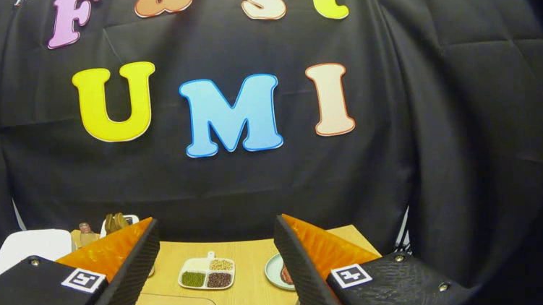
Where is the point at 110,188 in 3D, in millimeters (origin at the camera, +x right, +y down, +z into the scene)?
(-603, 183, 730)

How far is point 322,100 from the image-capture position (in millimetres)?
874

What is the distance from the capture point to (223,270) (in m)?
0.601

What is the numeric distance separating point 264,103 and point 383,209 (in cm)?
72.9

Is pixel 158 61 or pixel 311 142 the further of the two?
pixel 311 142

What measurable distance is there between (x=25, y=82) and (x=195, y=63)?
76.7 centimetres

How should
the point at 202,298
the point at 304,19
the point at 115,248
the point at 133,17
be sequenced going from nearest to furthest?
the point at 115,248 → the point at 202,298 → the point at 133,17 → the point at 304,19

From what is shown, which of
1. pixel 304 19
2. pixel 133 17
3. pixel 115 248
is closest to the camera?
pixel 115 248

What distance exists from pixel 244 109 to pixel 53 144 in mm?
795

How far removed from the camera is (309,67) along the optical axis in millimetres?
853

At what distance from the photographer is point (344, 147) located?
910mm

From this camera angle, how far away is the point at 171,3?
68.1cm

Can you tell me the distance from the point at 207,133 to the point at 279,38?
0.505m

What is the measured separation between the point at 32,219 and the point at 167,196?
690 mm

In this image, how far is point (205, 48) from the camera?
75.0 cm

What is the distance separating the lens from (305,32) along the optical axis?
2.742 ft

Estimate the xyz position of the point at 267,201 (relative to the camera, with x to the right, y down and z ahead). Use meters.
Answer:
(-0.007, 0.213, 0.882)

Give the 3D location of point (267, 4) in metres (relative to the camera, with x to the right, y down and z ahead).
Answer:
(0.022, -0.687, 0.789)

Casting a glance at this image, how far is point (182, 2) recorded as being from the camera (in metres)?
0.691

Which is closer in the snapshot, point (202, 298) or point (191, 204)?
point (202, 298)

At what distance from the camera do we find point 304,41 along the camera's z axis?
2.749ft

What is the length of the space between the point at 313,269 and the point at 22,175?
1.115m

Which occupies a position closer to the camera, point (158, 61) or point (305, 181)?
point (158, 61)
